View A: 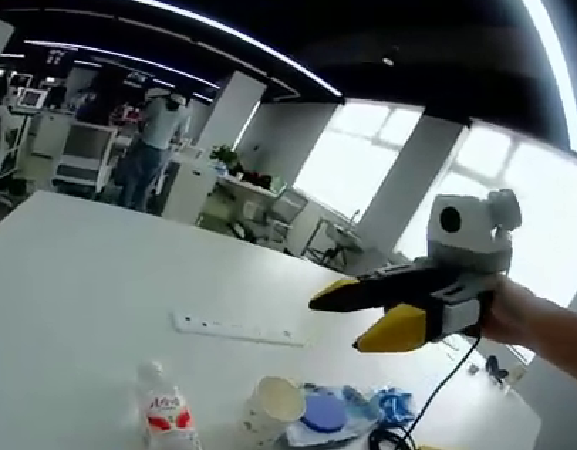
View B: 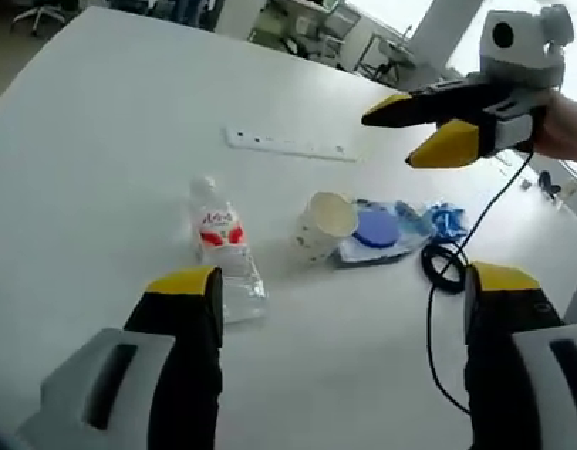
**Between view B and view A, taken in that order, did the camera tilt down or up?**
up

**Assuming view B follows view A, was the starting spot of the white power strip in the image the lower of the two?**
yes

